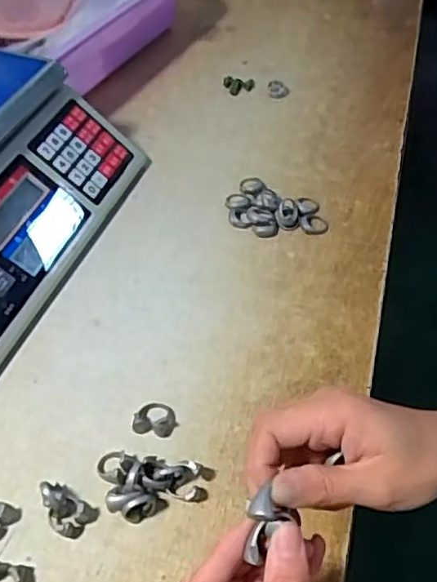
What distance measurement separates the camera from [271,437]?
279 millimetres

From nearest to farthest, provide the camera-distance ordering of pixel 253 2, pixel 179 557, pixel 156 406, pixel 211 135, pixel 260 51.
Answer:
pixel 179 557
pixel 156 406
pixel 211 135
pixel 260 51
pixel 253 2

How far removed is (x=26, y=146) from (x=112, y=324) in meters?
0.17

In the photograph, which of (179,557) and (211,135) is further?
(211,135)

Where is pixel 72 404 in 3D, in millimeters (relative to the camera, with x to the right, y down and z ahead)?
(-105, 83, 451)

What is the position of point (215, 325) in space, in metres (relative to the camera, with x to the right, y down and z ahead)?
(-0.001, 0.028, 0.485)

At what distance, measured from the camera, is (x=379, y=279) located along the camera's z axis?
0.50 meters

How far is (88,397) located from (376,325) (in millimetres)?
228

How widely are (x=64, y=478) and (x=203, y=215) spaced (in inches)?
10.38

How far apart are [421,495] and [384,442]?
1.29 inches

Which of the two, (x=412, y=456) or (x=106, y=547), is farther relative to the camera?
(x=106, y=547)

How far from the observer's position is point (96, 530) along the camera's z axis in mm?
393

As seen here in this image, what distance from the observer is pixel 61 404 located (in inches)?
17.79

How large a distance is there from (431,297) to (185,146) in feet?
3.16

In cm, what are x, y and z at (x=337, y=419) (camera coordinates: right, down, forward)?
(5.6, 6.0, 27.5)

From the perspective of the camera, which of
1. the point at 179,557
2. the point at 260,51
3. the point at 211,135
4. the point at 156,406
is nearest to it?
the point at 179,557

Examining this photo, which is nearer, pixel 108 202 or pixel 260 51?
pixel 108 202

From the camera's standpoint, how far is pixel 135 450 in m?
0.42

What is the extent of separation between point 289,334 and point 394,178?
21.6 centimetres

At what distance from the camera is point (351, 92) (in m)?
0.67

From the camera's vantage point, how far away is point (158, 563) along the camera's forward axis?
1.235ft

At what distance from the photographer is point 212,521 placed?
1.275 ft

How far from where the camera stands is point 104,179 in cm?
56.6
